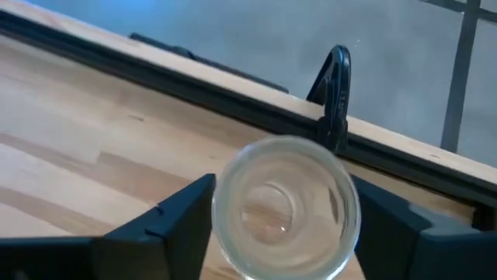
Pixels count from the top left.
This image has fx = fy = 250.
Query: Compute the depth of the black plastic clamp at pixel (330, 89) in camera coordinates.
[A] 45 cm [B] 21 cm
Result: B
